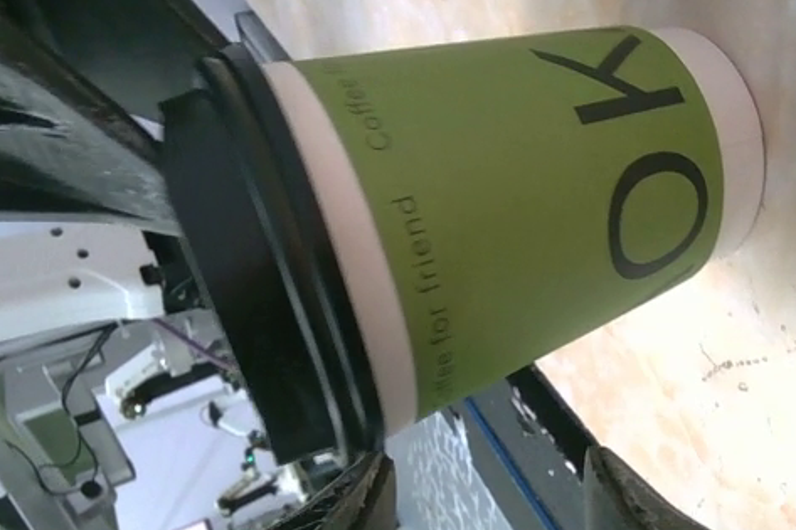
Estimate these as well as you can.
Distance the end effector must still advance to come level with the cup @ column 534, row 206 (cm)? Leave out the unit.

2.9

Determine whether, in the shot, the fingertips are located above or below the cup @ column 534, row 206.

Below.

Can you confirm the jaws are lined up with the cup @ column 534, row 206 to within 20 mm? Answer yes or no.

No.

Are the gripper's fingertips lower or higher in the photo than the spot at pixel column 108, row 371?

Lower.

